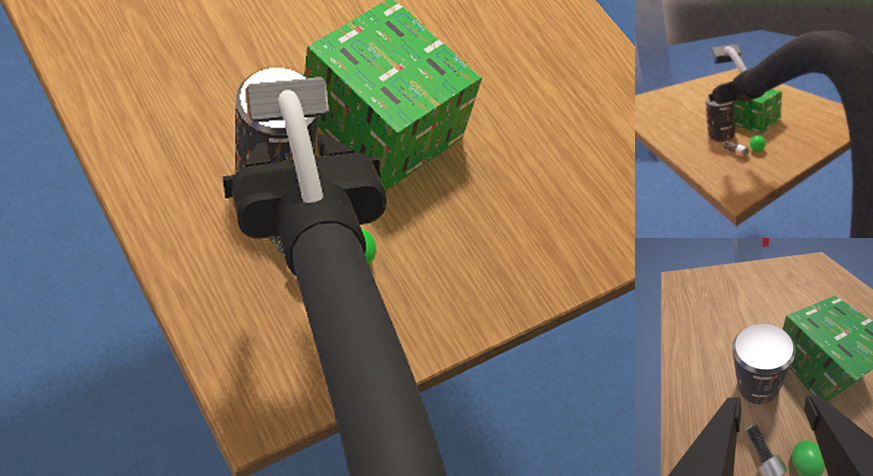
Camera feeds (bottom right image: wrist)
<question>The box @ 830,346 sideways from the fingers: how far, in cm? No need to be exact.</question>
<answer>Right: 9 cm.</answer>
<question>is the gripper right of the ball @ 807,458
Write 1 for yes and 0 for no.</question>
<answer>0</answer>
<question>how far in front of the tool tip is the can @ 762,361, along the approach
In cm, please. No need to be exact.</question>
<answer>Roughly 7 cm.</answer>
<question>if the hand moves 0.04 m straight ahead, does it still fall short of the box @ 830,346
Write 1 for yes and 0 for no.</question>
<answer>1</answer>
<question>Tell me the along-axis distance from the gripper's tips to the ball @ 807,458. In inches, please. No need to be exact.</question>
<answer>Roughly 1 in.</answer>
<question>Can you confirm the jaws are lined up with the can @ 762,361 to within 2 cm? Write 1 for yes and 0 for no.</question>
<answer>1</answer>
